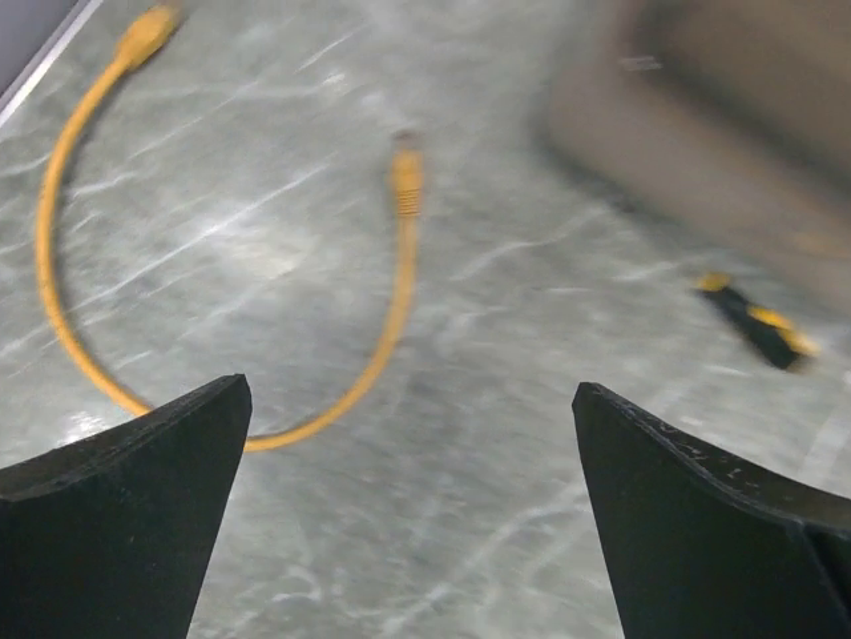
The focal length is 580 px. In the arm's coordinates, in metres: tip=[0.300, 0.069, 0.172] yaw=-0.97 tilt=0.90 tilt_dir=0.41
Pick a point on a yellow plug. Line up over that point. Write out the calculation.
Yellow plug: pixel (404, 179)
Spot straight below the gripper: (349, 351)
Error right in the image ~ 0.029 m
Error up in the image ~ 0.095 m
Image right, in the arm's axes = (cos(yaw), sin(yaw)) = (cos(-0.97), sin(-0.97)) = (0.565, -0.825)
Image up, in the arm's axes = (-sin(yaw), cos(yaw)) = (0.825, 0.565)
Move = error right * image right + error up * image up = 0.029 * (0.565, -0.825) + 0.095 * (0.825, 0.565) = (0.095, 0.030) m
Target = tip + move = (0.300, 0.069) + (0.095, 0.030) = (0.395, 0.099) m
Length of the move = sqrt(0.095**2 + 0.030**2) = 0.100 m
Already lined up (within 0.02 m)? 0.100 >= 0.02, so no
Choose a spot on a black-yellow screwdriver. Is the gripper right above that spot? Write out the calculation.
Black-yellow screwdriver: pixel (765, 329)
Spot straight below the gripper: (349, 351)
Error right in the image ~ 0.248 m
Error up in the image ~ 0.015 m
Image right, in the arm's axes = (cos(yaw), sin(yaw)) = (cos(-0.97), sin(-0.97)) = (0.565, -0.825)
Image up, in the arm's axes = (-sin(yaw), cos(yaw)) = (0.825, 0.565)
Move = error right * image right + error up * image up = 0.248 * (0.565, -0.825) + 0.015 * (0.825, 0.565) = (0.152, -0.196) m
Target = tip + move = (0.300, 0.069) + (0.152, -0.196) = (0.452, -0.127) m
Length of the move = sqrt(0.152**2 + (-0.196)**2) = 0.248 m
Lined up (within 0.02 m)? 0.248 >= 0.02, so no
